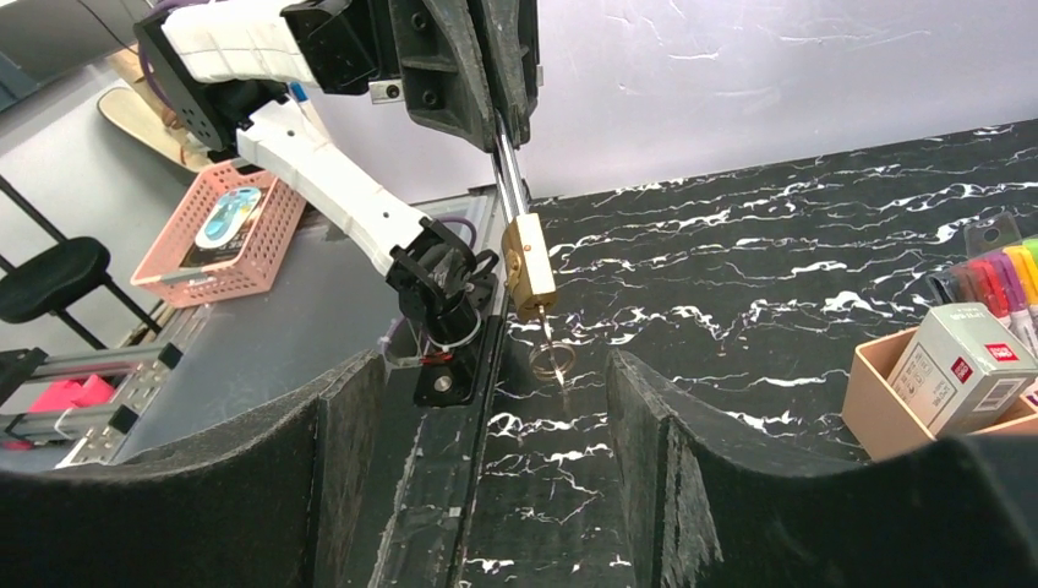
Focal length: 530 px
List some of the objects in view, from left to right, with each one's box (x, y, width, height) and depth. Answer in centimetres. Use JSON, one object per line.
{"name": "black stool", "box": [0, 175, 162, 174], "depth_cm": 152.4}
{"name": "pink plastic basket", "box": [131, 163, 174, 144], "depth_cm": 81.5}
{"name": "open cardboard box", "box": [842, 328, 196, 133], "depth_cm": 37.8}
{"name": "white cardboard box", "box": [887, 303, 151, 133], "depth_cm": 31.7}
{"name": "colored marker set", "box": [930, 239, 108, 119], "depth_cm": 35.9}

